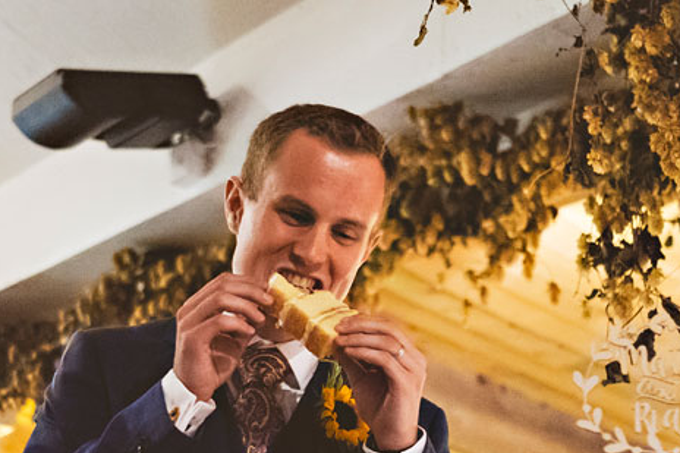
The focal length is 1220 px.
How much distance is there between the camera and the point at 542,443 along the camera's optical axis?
272 inches

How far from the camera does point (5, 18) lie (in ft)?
15.6

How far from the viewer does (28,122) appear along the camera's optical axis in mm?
4607

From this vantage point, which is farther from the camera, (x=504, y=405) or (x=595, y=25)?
(x=504, y=405)

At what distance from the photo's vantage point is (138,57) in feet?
15.9

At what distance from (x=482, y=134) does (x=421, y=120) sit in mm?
209

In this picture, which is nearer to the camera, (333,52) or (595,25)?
(595,25)

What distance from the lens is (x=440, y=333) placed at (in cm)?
593

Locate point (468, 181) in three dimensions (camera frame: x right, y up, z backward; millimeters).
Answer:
(408, 144, -3904)

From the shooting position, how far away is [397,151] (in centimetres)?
407

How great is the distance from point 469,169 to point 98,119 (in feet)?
4.72

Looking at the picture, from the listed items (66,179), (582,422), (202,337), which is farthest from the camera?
(66,179)

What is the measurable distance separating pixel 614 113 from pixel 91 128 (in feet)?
7.10

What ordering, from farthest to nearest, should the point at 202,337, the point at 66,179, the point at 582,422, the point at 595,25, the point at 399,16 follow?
the point at 66,179 → the point at 399,16 → the point at 595,25 → the point at 582,422 → the point at 202,337

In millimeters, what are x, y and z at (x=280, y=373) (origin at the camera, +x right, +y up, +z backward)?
(-91, -225, -1863)

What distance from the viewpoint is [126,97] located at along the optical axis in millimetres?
4501

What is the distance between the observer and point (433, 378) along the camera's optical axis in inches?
245

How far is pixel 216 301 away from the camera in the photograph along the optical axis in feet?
5.21

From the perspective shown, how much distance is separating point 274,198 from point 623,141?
4.69 ft

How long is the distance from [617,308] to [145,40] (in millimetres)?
2437

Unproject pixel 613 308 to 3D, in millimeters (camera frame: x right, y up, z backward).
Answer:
(680, -205, -3047)

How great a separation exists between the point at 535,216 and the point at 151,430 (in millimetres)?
2507
